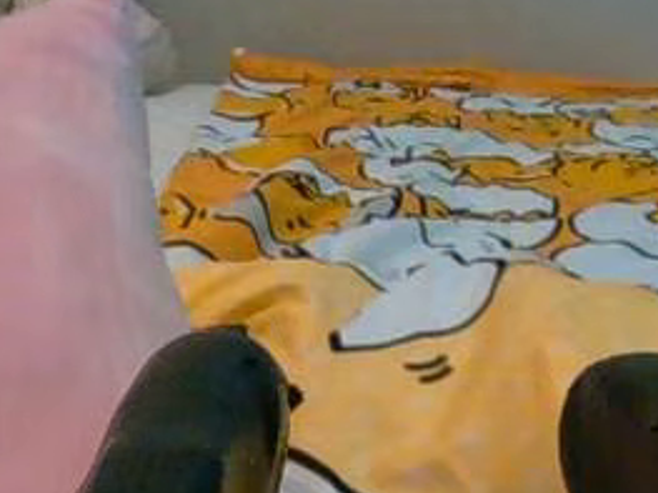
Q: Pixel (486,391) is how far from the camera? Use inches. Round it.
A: Its depth is about 17 in.
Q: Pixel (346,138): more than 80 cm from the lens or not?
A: yes
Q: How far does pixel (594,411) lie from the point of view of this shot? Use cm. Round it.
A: It's about 10 cm away.
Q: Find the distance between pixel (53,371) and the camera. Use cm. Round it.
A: 28 cm, roughly.
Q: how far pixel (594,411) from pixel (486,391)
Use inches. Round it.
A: Approximately 14 in.
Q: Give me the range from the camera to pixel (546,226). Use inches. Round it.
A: Roughly 33 in.
